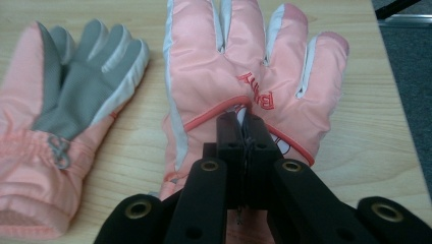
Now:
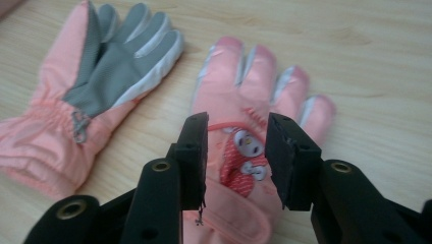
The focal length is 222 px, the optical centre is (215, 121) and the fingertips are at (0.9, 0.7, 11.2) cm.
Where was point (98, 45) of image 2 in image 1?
[59, 67]
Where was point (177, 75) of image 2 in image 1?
[150, 82]
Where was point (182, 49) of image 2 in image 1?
[149, 57]
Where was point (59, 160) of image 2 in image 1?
[45, 190]
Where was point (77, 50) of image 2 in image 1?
[37, 74]
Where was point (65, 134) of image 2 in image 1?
[45, 163]
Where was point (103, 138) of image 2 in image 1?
[88, 160]
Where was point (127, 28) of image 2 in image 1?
[86, 46]
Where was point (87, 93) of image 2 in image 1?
[59, 116]
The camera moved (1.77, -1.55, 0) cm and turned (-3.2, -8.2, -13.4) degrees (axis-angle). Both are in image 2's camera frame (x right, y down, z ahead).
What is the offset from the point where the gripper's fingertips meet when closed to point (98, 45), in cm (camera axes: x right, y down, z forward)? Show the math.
In image 1: (59, 67)
Lens distortion: small
With the camera's turn undone = (59, 67) rotated by (3.2, 8.2, 13.4) degrees = (116, 29)
Shift in x = 116 - 98 = 18 px
Pixels from centre = 116 - 215 = -99 px
Depth = (focal length × move right - pixels from centre × move ahead) / shift = (222 × 1.77 - (-99) × 0) / 18 = (392.94 - 0) / 18 = 392.94 / 18 = 21.8 cm
Right of the camera ≈ -11.6 cm
Down from the camera ≈ -7.6 cm
Offset = (right, down, depth) - fingertips = (-11.6, -7.6, 21.8) - (0.9, 0.7, 11.2) = (-12.5, -8.3, 10.6) cm
Between the fingers? no
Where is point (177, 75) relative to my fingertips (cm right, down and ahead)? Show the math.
In image 1: (150, 82)
Lens distortion: small
With the camera's turn undone = (150, 82) rotated by (3.2, 8.2, 13.4) degrees = (194, 60)
Shift in x = 194 - 177 = 17 px
Pixels from centre = 194 - 215 = -21 px
Depth = (focal length × move right - pixels from centre × move ahead) / shift = (222 × 1.77 - (-21) × 0) / 17 = (392.94 - 0) / 17 = 392.94 / 17 = 23.1 cm
Right of the camera = (x - centre x) × depth / focal length = (177 - 215) × 23.1 / 222 = -4.0 cm
Down from the camera = (y - centre y) × depth / focal length = (75 - 121) × 23.1 / 222 = -4.8 cm
Offset = (right, down, depth) - fingertips = (-4.0, -4.8, 23.1) - (0.9, 0.7, 11.2) = (-4.9, -5.5, 11.9) cm
Between the fingers? no
